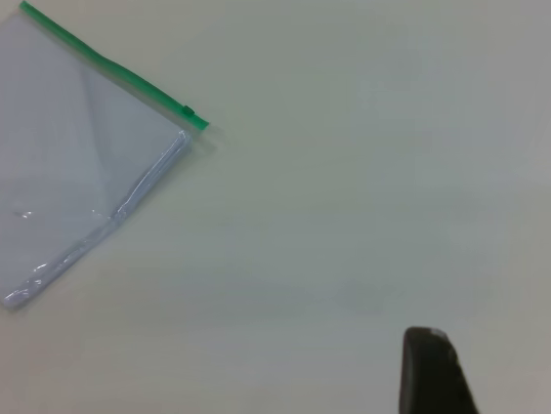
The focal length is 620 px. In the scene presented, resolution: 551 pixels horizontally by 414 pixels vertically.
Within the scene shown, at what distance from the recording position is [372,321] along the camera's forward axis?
495 mm

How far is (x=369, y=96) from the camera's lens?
61.2 centimetres

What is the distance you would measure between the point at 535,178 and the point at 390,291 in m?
0.17

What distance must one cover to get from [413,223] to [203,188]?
19.2 centimetres

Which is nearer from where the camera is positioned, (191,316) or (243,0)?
(191,316)

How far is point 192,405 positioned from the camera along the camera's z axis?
1.556 feet

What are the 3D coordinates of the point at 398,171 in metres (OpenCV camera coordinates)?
(0.112, -0.032, 0.564)

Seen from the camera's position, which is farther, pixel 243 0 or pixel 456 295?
pixel 243 0

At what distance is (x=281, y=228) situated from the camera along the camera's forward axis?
544mm

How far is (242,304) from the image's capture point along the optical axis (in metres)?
0.51

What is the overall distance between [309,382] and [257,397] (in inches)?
1.60

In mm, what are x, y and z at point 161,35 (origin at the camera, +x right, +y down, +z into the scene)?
(-124, -187, 682)

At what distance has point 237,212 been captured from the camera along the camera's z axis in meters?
0.56

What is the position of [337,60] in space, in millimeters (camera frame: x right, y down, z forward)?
(64, -151, 640)

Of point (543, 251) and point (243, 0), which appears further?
point (243, 0)

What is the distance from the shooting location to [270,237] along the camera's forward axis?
1.776 feet

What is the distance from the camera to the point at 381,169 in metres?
0.57

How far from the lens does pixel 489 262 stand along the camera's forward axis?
511mm

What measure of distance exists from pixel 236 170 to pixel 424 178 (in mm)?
172

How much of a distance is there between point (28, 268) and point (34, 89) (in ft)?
0.69

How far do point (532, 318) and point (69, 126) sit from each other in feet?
1.50
